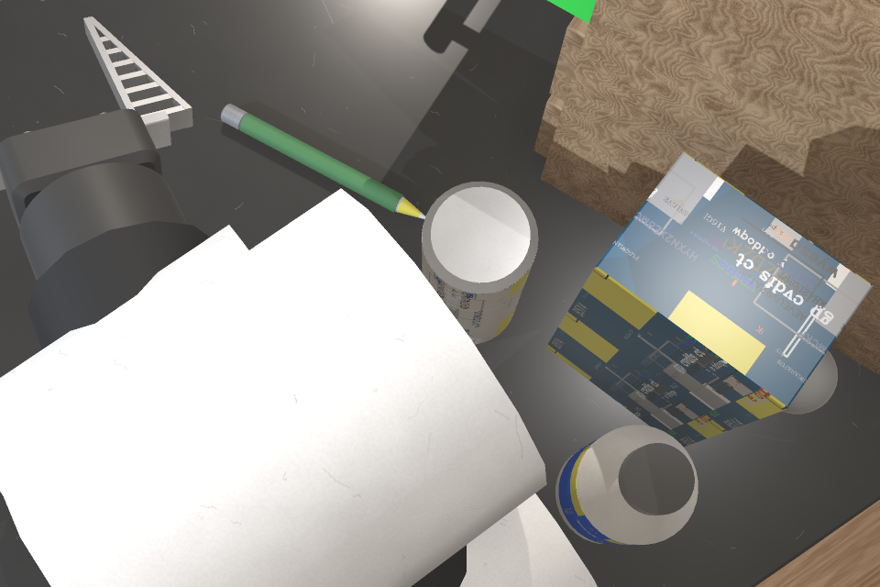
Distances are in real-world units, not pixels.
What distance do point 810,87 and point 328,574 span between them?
0.821 ft

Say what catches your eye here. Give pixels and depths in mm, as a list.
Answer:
- bottle [628,487]: 444 mm
- marker [318,160]: 611 mm

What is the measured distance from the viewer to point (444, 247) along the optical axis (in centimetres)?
47.3

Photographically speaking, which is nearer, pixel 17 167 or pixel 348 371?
pixel 348 371

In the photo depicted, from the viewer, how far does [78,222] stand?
43.6 cm

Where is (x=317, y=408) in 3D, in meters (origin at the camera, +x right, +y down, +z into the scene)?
(-0.031, 0.029, 0.267)

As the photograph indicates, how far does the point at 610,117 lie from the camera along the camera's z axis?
50.1cm

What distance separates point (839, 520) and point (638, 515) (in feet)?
0.590

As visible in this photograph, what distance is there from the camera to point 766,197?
0.484 m

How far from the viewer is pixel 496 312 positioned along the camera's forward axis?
52.1 cm

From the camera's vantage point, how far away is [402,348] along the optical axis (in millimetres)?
270

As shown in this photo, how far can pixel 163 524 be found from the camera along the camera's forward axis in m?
0.260

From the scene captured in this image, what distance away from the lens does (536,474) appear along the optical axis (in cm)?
29.7

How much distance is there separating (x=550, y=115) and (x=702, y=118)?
12.2cm

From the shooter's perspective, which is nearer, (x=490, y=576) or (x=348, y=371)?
(x=348, y=371)

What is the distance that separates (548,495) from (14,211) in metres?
0.310

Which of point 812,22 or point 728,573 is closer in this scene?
point 812,22

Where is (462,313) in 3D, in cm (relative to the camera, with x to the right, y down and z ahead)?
(1.1, 1.0, 51.7)
